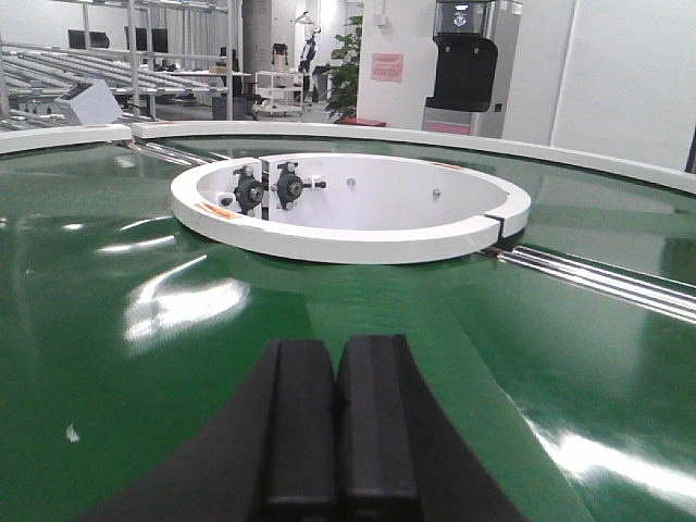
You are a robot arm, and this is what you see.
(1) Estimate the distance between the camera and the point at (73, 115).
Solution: 1.639 meters
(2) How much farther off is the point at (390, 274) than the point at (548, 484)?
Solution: 0.299 meters
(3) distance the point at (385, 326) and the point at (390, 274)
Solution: 0.127 meters
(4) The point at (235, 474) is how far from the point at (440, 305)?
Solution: 0.502 meters
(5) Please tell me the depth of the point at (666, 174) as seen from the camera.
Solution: 1.229 meters
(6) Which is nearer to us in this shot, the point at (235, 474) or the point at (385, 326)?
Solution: The point at (235, 474)
